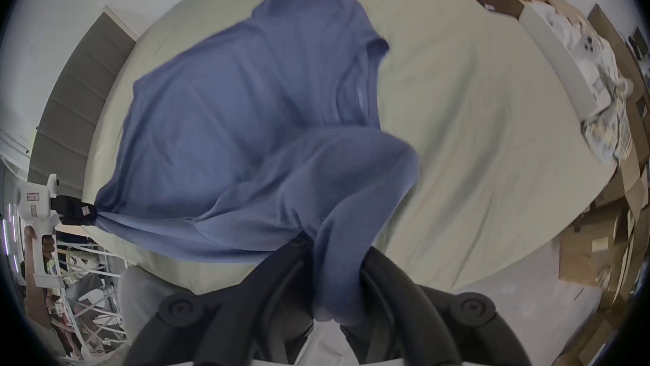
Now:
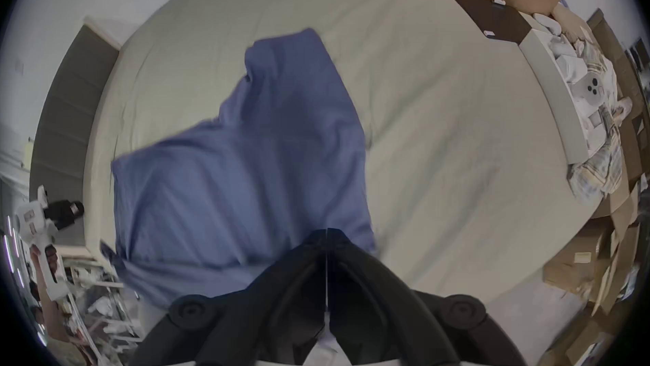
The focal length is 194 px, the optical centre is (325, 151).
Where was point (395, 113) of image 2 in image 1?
[412, 54]
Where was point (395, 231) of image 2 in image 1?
[426, 156]
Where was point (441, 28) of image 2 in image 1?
[445, 1]
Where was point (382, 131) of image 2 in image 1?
[402, 67]
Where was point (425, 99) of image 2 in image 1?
[438, 46]
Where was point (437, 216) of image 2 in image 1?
[466, 143]
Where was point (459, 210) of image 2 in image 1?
[487, 140]
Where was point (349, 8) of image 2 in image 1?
out of view
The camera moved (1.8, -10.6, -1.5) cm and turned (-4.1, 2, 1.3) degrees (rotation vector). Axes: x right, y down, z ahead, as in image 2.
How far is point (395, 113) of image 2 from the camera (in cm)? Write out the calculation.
Same point in image 1: (412, 54)
Lens distortion: too large to triangulate
Depth ~ 24.5 cm
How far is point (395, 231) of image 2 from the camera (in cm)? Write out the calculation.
Same point in image 1: (426, 156)
Lens distortion: too large to triangulate
Depth ~ 20.9 cm
